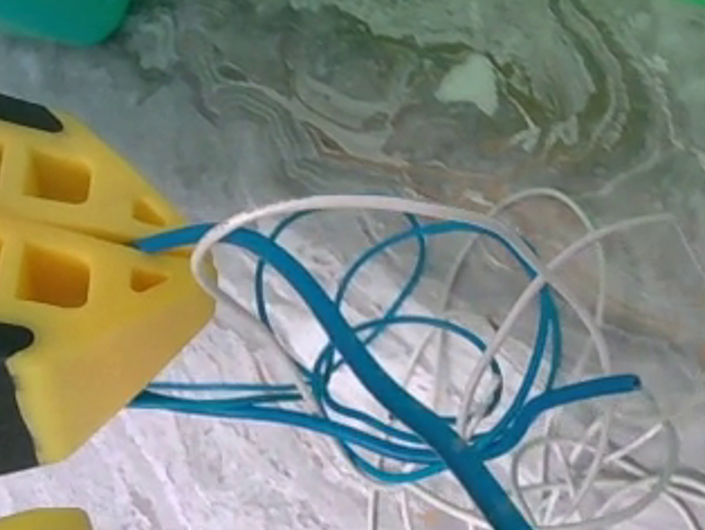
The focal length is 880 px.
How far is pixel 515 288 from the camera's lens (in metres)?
0.243

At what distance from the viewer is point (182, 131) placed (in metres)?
0.320

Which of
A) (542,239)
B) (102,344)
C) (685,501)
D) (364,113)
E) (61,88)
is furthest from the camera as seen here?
(61,88)

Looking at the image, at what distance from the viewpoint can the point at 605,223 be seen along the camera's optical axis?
234 mm

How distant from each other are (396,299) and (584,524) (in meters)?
0.083

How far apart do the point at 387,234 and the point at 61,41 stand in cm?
16.3

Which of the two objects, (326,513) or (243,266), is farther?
(243,266)

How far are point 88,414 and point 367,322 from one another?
0.404 feet

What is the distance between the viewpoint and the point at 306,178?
0.287 m

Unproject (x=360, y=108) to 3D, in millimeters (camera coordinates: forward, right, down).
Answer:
(284, 3, -51)

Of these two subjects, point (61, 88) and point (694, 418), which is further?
point (61, 88)

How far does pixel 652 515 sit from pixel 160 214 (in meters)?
0.138

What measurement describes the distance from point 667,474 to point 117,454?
0.177 metres

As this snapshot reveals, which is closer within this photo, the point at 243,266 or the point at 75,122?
the point at 75,122

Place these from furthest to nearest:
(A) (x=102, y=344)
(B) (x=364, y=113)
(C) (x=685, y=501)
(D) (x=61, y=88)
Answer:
1. (D) (x=61, y=88)
2. (B) (x=364, y=113)
3. (C) (x=685, y=501)
4. (A) (x=102, y=344)

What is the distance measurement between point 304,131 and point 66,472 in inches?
5.47

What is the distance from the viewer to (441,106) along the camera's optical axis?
269 mm

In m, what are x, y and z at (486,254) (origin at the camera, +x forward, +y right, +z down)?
(0.250, 0.038, -0.003)

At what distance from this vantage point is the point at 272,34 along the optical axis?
1.018 feet

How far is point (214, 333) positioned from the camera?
0.291m

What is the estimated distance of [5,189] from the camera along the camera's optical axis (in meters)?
0.147

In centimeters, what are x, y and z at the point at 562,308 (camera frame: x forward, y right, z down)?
(23.4, 5.7, 1.2)

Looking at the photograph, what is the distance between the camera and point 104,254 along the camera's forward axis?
0.482 feet
